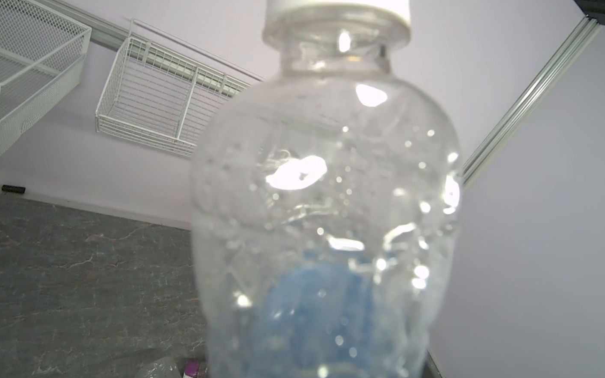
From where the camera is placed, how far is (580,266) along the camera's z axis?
26.93 inches

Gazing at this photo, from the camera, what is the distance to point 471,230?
92.8 centimetres

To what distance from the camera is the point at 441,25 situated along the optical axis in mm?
657

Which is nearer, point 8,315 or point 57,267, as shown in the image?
point 8,315

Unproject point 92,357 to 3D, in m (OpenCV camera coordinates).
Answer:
(-0.339, 0.253, 0.506)

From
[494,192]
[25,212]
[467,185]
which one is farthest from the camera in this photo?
[467,185]

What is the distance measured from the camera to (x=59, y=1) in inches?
18.87

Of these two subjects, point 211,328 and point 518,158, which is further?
point 518,158

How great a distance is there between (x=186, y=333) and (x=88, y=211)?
35.2 centimetres

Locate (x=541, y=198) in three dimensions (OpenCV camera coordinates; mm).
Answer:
(659, 23, 777)

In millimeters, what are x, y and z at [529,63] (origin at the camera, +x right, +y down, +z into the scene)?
(655, -338, 781)

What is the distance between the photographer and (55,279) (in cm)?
56.1

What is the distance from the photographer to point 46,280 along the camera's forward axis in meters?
0.553

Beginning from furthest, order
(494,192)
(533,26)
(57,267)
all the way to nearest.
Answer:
(494,192), (533,26), (57,267)

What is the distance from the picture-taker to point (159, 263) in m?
0.683

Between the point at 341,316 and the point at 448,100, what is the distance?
2.873 ft

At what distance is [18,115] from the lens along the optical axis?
357 millimetres

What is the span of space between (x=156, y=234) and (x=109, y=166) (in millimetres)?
183

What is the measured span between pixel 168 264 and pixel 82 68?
1.365 feet

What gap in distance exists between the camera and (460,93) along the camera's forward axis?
784mm

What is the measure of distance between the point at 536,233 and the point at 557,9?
559 millimetres

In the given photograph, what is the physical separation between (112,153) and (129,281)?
267mm

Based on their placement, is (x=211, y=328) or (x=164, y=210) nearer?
(x=211, y=328)
